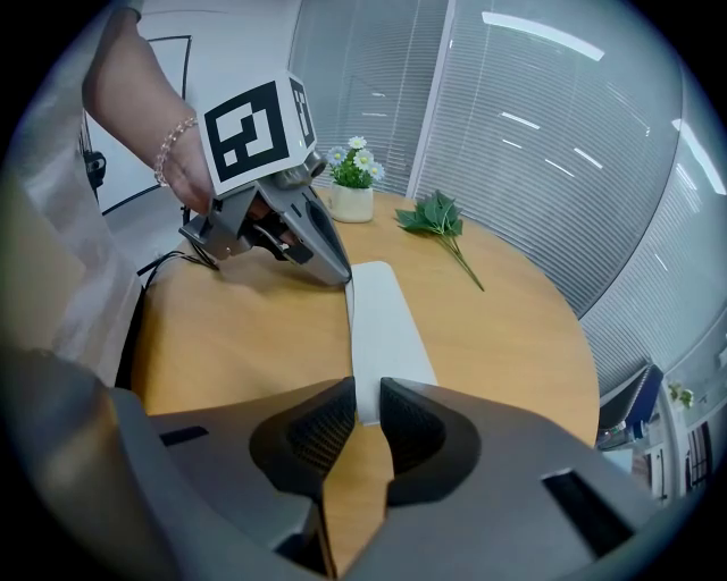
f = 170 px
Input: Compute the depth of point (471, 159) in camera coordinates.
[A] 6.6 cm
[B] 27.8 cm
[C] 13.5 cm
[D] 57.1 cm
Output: D
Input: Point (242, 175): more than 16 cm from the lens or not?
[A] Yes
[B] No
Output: B
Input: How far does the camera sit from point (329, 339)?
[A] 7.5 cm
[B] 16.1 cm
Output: B
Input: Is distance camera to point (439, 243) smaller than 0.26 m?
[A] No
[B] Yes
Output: A
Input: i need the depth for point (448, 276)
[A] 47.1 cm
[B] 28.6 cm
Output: B
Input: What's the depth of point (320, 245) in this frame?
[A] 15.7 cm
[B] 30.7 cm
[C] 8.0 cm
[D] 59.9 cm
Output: A
